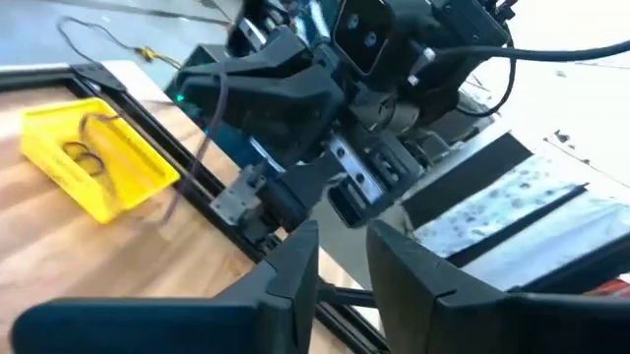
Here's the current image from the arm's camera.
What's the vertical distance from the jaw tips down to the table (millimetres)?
I'd estimate 323 mm.
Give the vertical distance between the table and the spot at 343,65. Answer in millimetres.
It's 344 mm up.
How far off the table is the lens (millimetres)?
It's 372 mm up.
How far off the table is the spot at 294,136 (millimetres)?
It's 298 mm up.
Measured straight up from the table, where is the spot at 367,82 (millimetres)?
It's 349 mm up.
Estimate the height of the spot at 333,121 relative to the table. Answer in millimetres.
Its height is 322 mm.
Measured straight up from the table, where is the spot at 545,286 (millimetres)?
Its height is 322 mm.
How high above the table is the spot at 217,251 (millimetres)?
Its height is 0 mm.
